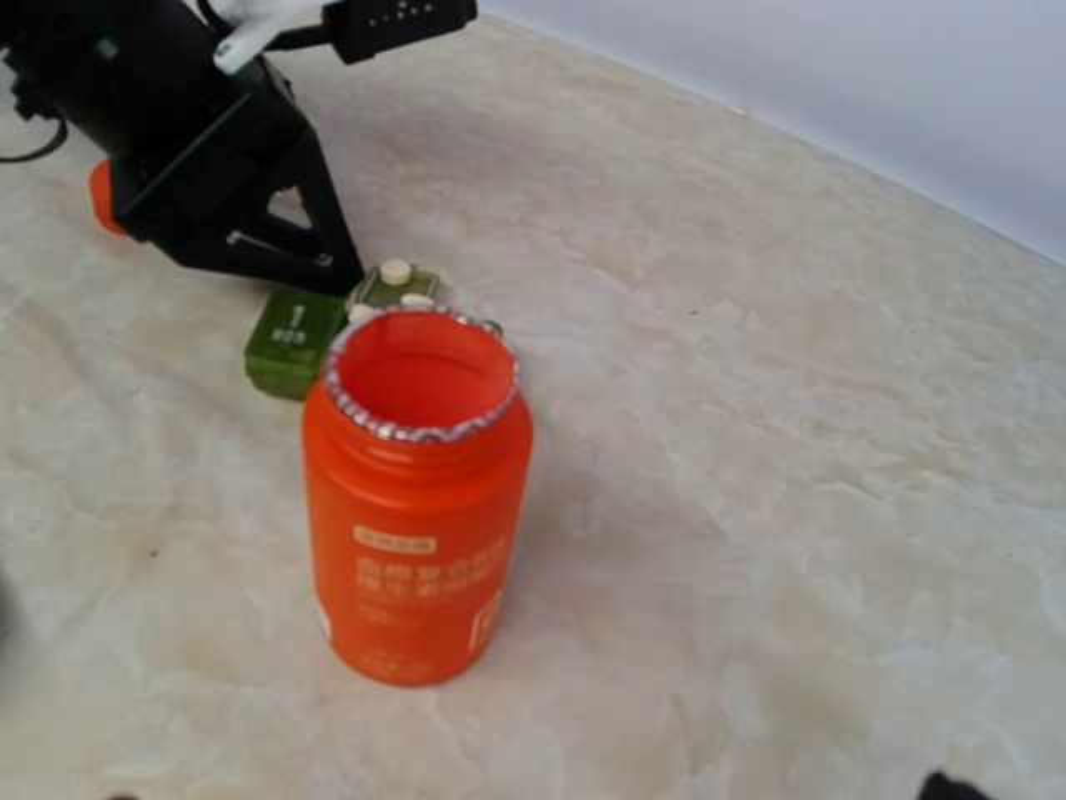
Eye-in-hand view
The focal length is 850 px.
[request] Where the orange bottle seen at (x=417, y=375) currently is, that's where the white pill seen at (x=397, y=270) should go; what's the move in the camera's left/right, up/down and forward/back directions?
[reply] 0.027 m right, 0.047 m down and 0.146 m back
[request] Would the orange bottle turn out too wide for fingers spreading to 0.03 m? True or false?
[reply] true
